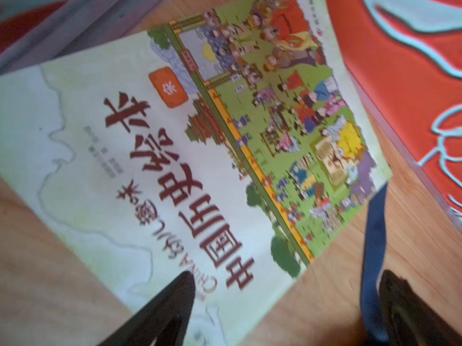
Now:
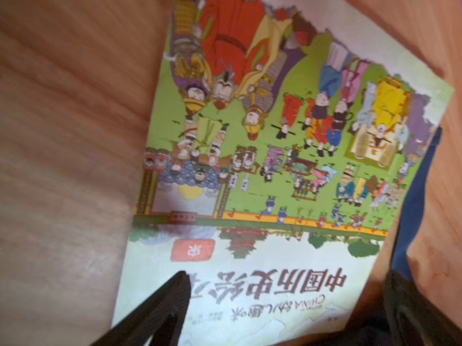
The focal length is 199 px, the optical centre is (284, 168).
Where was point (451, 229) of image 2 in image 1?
[423, 279]
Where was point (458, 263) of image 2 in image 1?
[446, 317]
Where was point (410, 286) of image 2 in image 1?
on the gripper
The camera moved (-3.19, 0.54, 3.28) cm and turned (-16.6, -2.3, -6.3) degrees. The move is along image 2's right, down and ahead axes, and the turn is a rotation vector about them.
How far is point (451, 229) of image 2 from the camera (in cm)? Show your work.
Match in image 1: (423, 279)
Lens distortion: small, but non-square pixels can throw off triangulation
Depth by eye: about 25.8 cm
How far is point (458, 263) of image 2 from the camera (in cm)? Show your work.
Match in image 1: (446, 317)
Lens distortion: small, but non-square pixels can throw off triangulation
Depth by eye: about 30.3 cm
